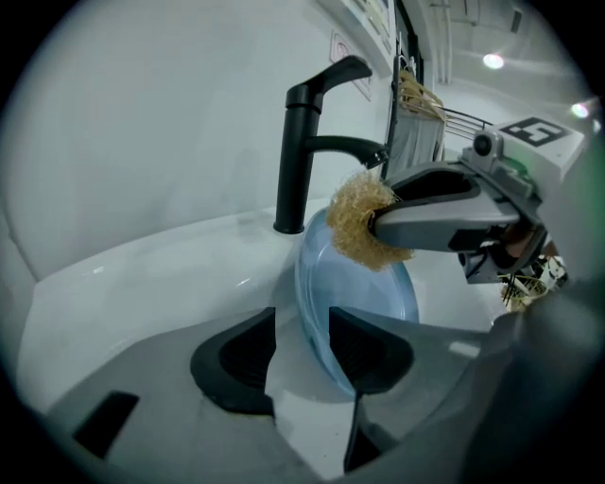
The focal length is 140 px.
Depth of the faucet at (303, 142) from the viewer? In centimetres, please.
The camera is 14.1 centimetres from the faucet at (303, 142).
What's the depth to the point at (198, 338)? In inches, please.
Depth: 1.9 inches.
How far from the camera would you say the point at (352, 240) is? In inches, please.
I'd say 3.7 inches.
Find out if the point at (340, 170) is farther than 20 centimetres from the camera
Yes
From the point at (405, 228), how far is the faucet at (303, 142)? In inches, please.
I'd say 5.3 inches.
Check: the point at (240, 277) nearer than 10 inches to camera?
Yes
